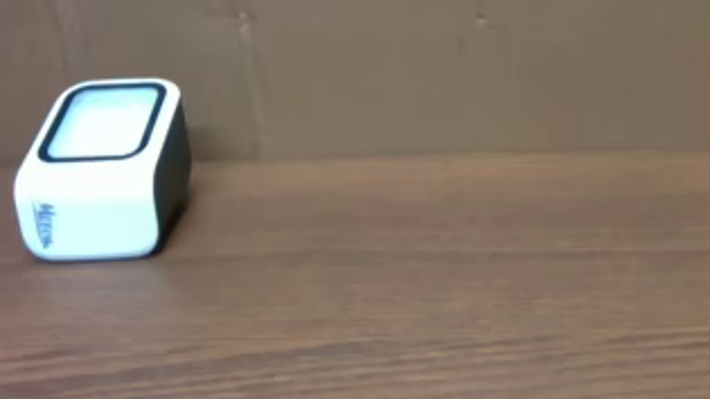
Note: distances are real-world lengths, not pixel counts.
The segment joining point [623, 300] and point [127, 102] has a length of 14.8 inches.
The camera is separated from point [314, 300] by 18.1 inches.
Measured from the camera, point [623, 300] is 16.5 inches away.
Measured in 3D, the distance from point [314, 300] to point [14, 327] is 6.8 inches.
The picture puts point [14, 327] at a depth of 18.4 inches.
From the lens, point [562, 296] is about 17.0 inches away.
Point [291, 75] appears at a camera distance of 25.1 inches.
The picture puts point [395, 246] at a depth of 20.0 inches.
